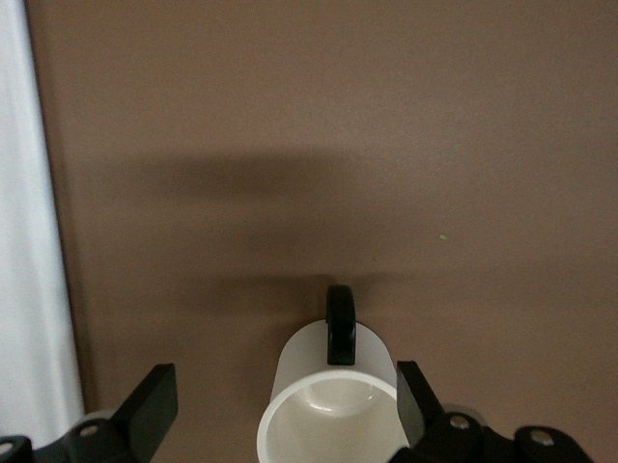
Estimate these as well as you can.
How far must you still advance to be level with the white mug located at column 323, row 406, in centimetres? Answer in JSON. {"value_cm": 12.8}
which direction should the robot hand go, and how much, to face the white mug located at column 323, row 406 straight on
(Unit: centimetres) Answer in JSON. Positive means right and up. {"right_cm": 2.2, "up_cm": -9.7}
